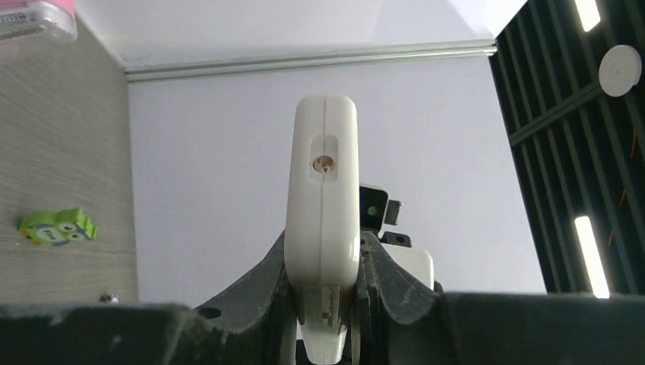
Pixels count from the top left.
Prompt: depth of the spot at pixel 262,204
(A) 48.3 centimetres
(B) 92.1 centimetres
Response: B

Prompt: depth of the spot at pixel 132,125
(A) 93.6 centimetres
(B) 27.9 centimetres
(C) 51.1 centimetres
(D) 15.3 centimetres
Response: A

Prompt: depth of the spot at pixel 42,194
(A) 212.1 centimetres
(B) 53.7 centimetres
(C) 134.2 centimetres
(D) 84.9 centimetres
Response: B

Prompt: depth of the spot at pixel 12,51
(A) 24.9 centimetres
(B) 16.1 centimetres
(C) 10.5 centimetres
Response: A

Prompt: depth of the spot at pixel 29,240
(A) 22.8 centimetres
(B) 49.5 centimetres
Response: B

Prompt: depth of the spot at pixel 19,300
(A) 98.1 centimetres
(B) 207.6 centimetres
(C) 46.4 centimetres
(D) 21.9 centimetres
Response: C

